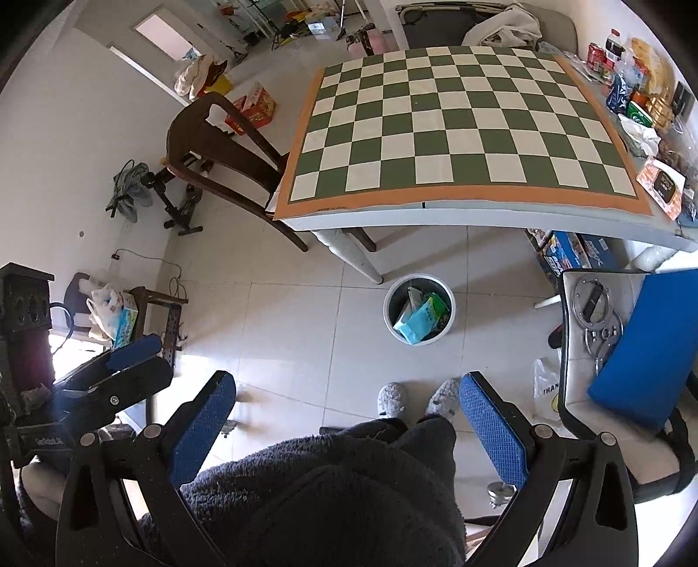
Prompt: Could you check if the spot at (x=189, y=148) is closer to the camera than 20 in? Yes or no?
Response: no

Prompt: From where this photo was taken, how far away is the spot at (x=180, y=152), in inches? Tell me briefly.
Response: 27.1 in or so.

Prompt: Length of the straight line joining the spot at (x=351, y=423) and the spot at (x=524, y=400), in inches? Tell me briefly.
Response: I'd say 31.3 in.

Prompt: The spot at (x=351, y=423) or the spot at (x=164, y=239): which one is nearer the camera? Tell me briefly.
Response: That's the spot at (x=351, y=423).

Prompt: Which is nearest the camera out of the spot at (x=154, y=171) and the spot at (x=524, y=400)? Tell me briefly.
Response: The spot at (x=524, y=400), it seems.

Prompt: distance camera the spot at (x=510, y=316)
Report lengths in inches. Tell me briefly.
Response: Close to 39.5 in.

